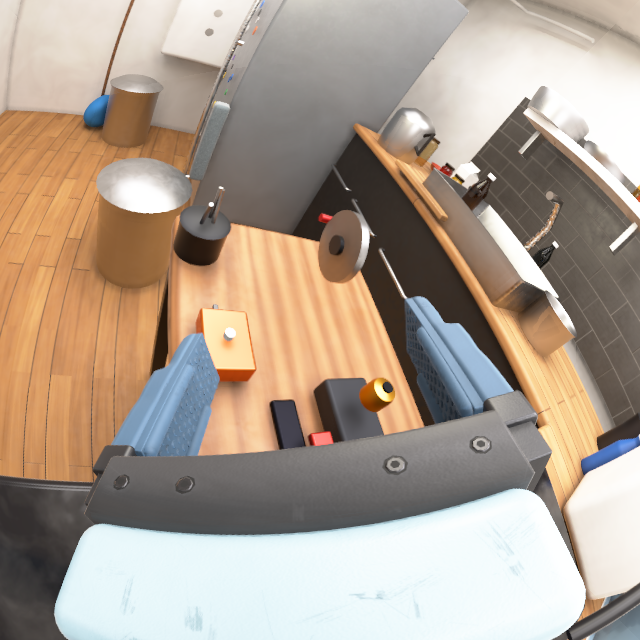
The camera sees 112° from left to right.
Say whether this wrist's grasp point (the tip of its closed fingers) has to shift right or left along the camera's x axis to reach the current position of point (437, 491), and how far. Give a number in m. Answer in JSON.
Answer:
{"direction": "right", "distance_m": 0.027}

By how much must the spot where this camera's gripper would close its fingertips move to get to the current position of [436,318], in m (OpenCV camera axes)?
(0.053, -0.011, -0.029)

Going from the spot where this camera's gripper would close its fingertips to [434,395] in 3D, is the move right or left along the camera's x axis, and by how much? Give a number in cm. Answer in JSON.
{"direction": "right", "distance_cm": 5.0}

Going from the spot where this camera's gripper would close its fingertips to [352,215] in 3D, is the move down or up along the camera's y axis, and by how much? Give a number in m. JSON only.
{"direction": "up", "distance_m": 0.186}

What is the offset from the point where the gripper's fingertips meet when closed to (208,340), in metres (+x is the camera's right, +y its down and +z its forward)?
(-0.157, 0.020, 0.307)

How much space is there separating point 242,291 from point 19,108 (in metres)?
3.127

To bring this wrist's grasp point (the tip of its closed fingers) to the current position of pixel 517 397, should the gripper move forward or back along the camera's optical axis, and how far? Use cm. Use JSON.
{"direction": "back", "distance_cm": 7.8}

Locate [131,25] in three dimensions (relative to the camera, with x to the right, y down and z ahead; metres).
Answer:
(-1.420, -2.219, 1.444)

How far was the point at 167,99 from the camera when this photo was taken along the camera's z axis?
210.0 centimetres

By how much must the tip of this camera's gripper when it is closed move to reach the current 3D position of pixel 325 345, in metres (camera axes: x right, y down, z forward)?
(0.017, 0.040, 0.491)

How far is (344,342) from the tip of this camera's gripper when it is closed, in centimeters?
52.8

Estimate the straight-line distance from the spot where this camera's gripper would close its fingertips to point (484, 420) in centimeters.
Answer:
10.1

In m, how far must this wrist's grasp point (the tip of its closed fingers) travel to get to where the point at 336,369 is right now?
0.477

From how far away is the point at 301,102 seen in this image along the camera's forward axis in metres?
1.409

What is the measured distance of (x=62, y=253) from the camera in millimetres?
1222

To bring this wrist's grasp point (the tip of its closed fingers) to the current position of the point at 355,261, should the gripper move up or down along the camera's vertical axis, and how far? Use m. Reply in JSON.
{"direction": "up", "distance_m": 0.104}

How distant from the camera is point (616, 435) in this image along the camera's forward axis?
2.589 feet

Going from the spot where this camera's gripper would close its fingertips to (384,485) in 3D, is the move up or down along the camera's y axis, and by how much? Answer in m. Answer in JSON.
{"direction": "down", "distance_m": 0.020}

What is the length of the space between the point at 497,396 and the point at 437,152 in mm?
2661

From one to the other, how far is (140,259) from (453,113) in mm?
2409
